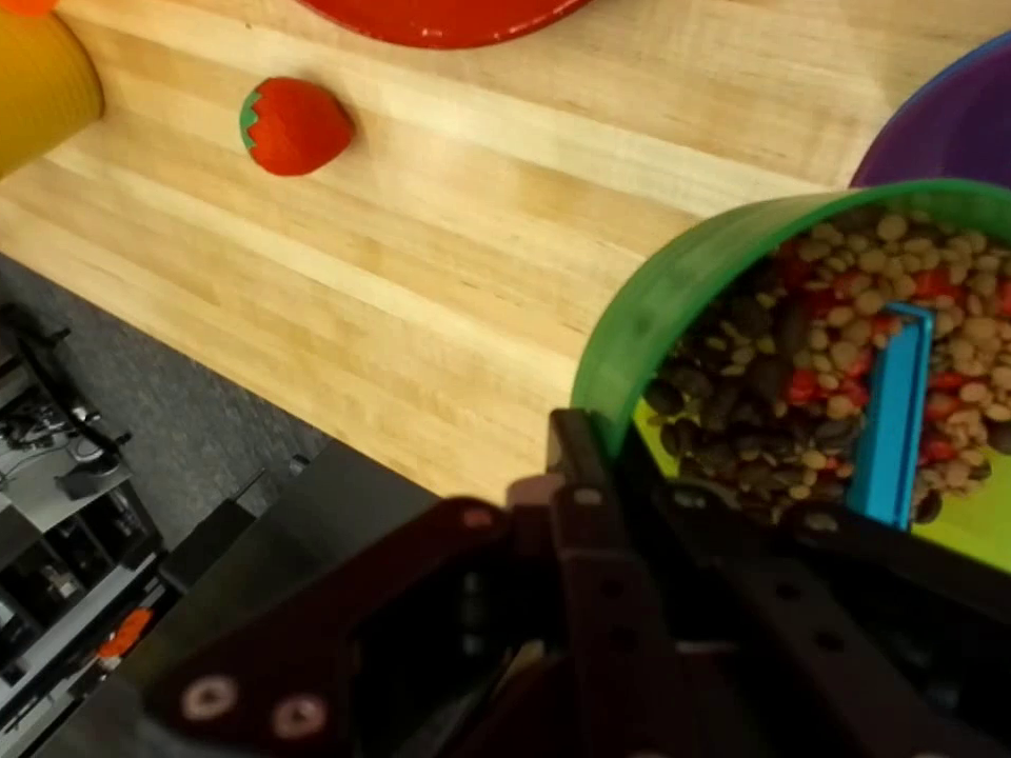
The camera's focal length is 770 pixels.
After an up-down flip of the picture, where would the toy strawberry near (298, 126) sit relative to the blue bar: left or right?
[A] right
[B] left
=> B
Which half of a non-mirrored copy of this photo contains the blue bar, left or right?
[A] left
[B] right
=> B
In a right-to-left scan of the image, is the green bowl near (677, 290) met before or after the midpoint?
[A] after
[B] before
=> B
With y pointing up, when moving the mouse from the blue bar to the toy strawberry near (298, 126), is the vertical offset negative or positive?
[A] negative
[B] positive
=> B
Would cropping away the left half of this picture keep the part of the green bowl near (677, 290) in view?
[A] no
[B] yes
=> B
